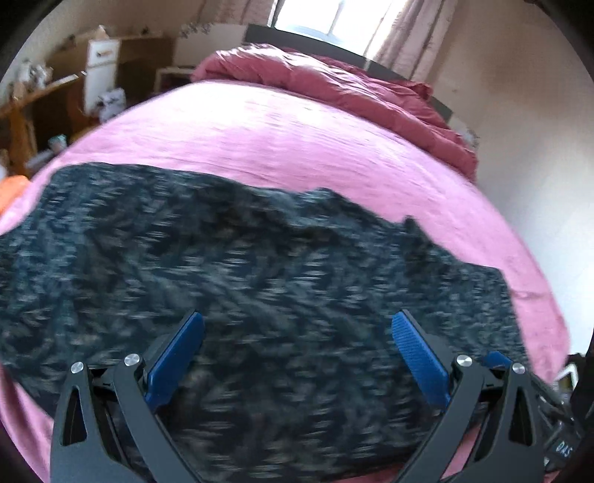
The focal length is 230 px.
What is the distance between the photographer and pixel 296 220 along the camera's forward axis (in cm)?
20.2

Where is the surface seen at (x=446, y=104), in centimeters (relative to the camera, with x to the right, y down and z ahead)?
(138.2, -131.4, 143.1)

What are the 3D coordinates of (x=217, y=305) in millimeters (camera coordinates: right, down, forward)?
(-46, 33, 128)

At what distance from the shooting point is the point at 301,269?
175 millimetres

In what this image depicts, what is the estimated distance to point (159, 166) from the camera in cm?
20.4

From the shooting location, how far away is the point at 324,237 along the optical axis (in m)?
0.202

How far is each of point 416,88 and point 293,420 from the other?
6.143 ft

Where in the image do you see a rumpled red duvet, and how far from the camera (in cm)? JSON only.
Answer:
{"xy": [334, 88], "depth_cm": 81.0}

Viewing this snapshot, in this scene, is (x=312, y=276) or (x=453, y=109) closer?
(x=312, y=276)

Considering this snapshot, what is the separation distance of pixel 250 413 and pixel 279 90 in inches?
37.95

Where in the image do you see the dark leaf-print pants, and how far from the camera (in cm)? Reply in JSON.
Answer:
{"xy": [260, 267], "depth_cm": 16.4}

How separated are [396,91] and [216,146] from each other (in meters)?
1.523

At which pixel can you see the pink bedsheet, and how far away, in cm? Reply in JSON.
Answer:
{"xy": [297, 149], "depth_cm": 31.8}

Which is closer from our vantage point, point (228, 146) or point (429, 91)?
point (228, 146)

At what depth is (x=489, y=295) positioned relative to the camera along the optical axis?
0.212 meters

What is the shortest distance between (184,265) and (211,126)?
0.266 m

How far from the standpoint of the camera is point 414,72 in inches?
49.83

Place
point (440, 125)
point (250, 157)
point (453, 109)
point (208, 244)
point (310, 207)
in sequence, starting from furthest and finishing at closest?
1. point (453, 109)
2. point (440, 125)
3. point (250, 157)
4. point (310, 207)
5. point (208, 244)

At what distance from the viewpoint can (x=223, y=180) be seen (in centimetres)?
18.5

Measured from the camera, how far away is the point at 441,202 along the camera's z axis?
15.89 inches
